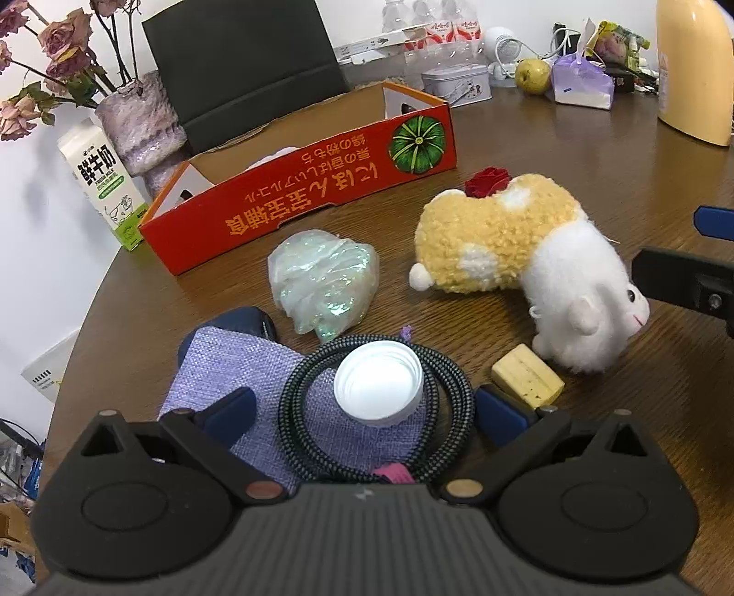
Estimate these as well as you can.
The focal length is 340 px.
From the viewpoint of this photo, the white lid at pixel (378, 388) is 139 mm away.
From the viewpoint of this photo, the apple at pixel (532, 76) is 432 mm away.
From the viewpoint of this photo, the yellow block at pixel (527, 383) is 141 mm away.
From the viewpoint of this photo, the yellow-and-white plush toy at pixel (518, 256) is 162 mm away.
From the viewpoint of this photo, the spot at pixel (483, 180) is 231 mm away.
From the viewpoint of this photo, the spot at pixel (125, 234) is 441 mm away.
